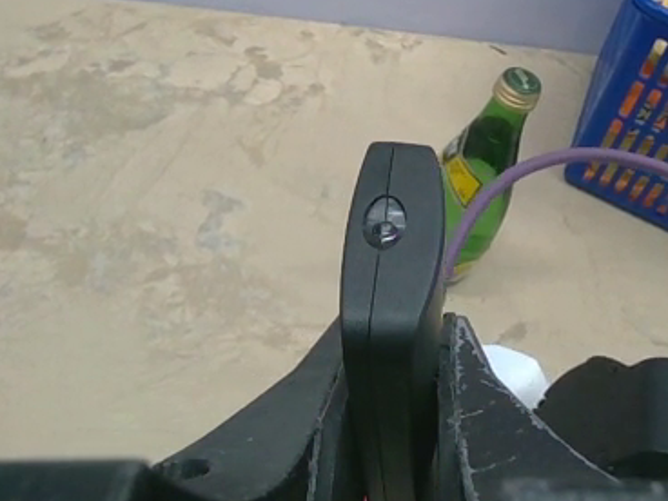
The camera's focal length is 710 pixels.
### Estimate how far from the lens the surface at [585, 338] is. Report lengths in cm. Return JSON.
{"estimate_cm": 54.1}

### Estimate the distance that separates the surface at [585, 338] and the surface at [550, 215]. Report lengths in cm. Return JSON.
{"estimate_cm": 12.8}

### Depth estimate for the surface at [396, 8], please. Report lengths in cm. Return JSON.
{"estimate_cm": 72.3}

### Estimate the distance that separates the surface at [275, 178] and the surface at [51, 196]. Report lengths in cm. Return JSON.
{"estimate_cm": 15.9}

